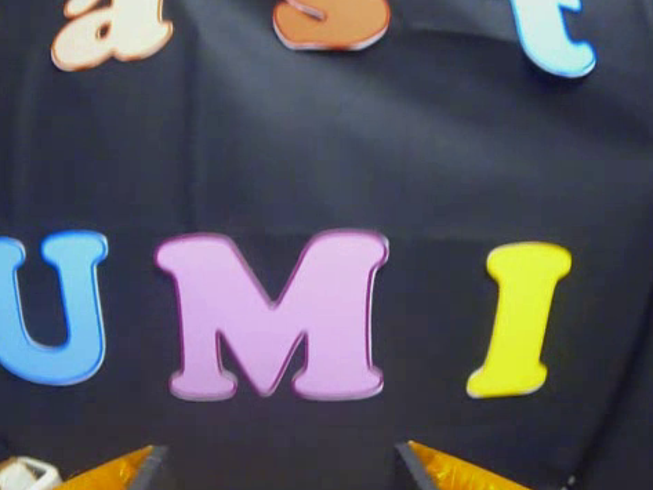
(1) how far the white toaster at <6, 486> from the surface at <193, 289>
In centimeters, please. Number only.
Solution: 51.8
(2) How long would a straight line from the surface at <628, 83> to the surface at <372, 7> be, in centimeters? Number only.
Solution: 45.7
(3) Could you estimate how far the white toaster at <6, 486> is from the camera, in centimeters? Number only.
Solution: 49.9
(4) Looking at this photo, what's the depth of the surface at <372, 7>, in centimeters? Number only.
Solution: 60.6
